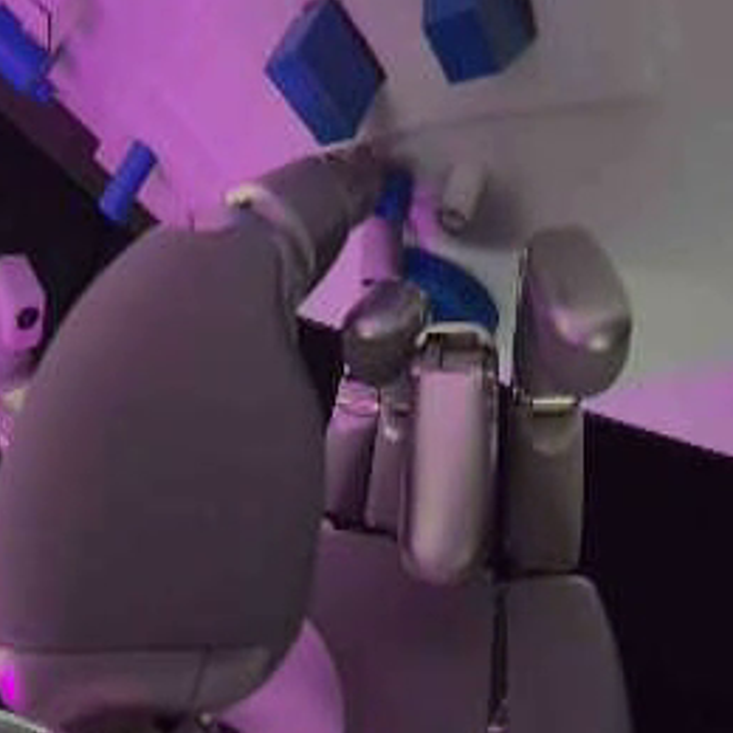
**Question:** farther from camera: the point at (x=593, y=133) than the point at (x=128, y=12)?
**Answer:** no

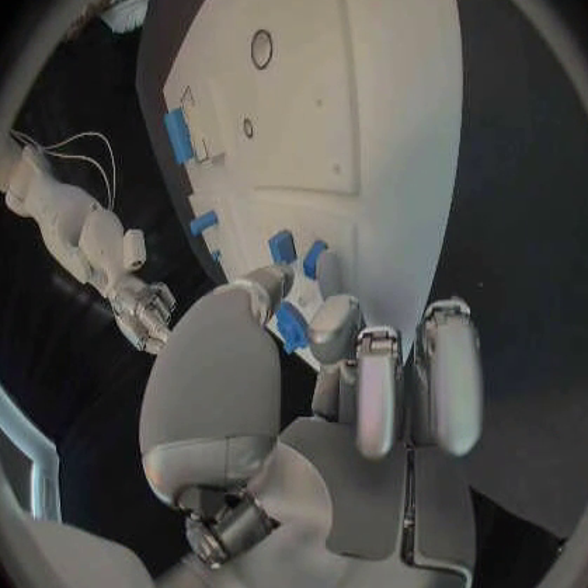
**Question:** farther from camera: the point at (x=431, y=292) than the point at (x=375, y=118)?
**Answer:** yes

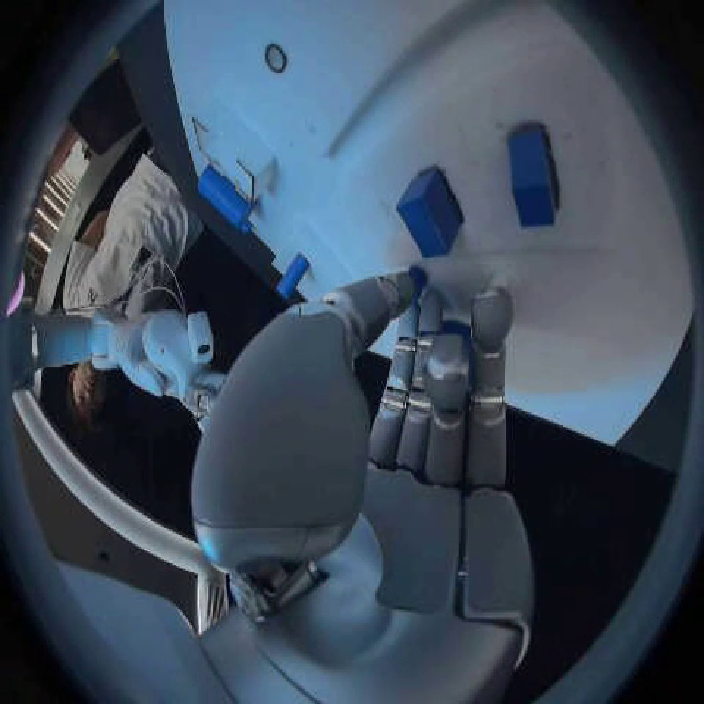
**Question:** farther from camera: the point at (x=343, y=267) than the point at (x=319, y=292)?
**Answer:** no

